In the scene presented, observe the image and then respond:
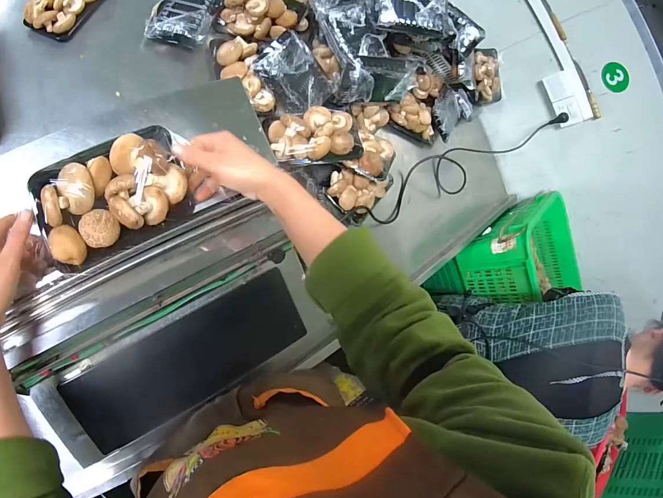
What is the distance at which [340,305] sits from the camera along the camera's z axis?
0.407 metres

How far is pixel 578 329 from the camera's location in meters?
0.622

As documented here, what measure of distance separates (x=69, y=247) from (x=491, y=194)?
124.0cm

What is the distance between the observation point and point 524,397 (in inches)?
9.27

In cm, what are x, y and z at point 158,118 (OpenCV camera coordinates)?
(-23.5, -17.5, 42.2)

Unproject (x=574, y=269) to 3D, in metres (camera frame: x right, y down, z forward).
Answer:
(0.923, 0.089, 1.129)

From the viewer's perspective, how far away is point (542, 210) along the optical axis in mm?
932

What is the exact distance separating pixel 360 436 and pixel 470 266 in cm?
92.3

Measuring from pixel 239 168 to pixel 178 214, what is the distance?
0.094 meters

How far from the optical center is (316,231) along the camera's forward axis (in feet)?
1.370

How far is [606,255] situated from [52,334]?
1.511 meters

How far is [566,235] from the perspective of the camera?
1114mm

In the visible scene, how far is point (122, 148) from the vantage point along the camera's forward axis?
35.2cm

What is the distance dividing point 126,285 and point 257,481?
0.988 ft

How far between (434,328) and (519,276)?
732mm

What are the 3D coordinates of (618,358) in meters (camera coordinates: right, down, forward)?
(0.617, 0.244, 0.558)

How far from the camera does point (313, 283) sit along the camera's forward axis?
42.7cm

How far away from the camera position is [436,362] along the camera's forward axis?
317 mm
